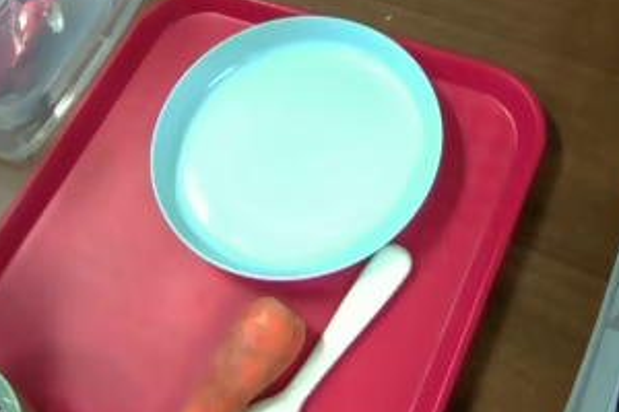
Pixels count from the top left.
Please state how far the red tray @ (89, 305) has to travel left/right, up/down and forward/back, in directions relative to the camera, to get to the carrot @ (263, 340). Use millimeters. Answer: Right: 111 millimetres, then down: 1 millimetre, then back: 69 millimetres
Which side of the image would the red tray @ (89, 305) move toward on its way to the plate @ (296, 139), the left or the right? Answer: Right
To reach the red tray @ (89, 305) in this image, which way should the plate @ (296, 139) go vertically? Answer: Down
width of the plate @ (296, 139) less than 300 millimetres? Return a boolean. Answer: True
